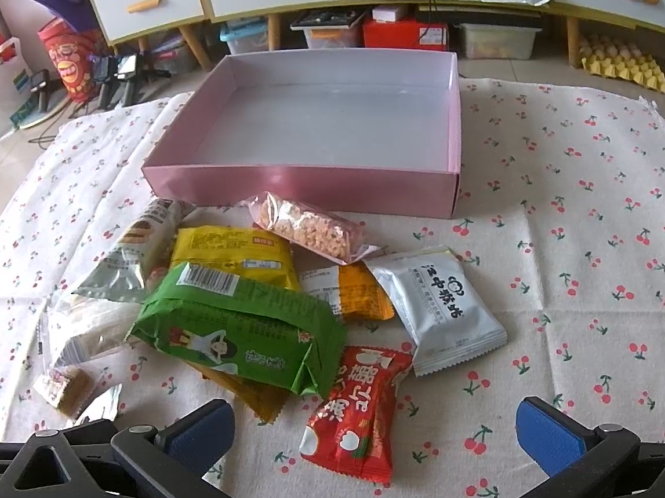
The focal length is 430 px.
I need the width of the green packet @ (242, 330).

approximately 50 mm

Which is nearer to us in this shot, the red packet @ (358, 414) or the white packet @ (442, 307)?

the red packet

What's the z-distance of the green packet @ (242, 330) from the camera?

approximately 197 mm

